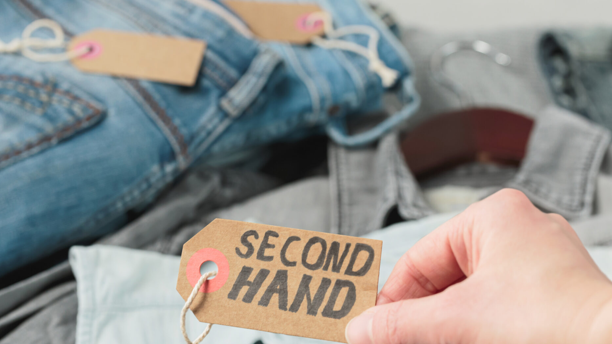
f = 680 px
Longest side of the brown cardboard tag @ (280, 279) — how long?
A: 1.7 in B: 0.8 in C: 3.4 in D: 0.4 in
C: 3.4 in
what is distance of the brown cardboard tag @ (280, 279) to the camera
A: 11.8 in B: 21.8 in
A: 11.8 in
